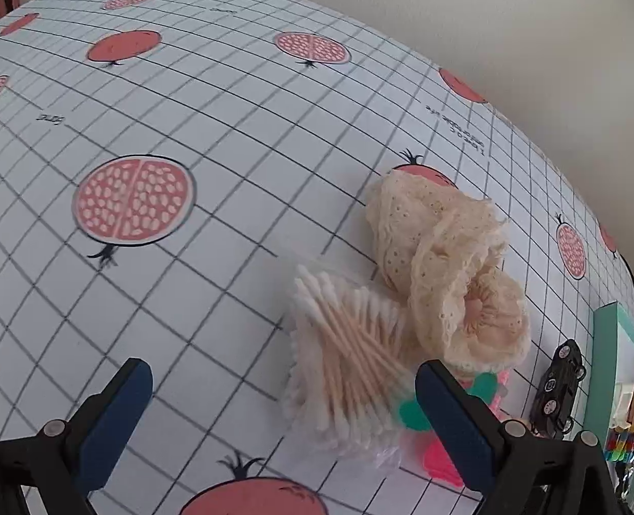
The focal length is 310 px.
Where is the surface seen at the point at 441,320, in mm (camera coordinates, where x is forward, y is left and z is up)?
(114, -49, -24)

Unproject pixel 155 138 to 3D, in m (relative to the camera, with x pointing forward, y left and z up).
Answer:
(0.163, 0.095, 0.074)

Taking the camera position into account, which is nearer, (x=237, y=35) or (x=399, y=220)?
(x=399, y=220)

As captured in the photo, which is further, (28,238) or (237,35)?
(237,35)

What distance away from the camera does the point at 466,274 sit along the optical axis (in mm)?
130

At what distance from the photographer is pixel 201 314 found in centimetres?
13.3

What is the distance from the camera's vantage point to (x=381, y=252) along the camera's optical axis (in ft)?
0.494

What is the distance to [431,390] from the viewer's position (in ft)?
0.307

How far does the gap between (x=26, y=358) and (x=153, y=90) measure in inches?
7.49

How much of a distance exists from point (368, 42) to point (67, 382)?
379mm

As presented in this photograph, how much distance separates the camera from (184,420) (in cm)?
11.3

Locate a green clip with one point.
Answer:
(411,412)

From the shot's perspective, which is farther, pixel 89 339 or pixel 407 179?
pixel 407 179

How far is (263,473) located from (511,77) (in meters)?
0.490

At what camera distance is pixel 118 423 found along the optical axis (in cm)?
6.7

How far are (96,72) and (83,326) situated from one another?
208 mm

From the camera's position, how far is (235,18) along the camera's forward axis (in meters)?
0.242

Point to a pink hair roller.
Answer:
(441, 458)

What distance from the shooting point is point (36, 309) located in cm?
10.8

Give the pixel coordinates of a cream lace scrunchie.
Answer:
[447, 269]
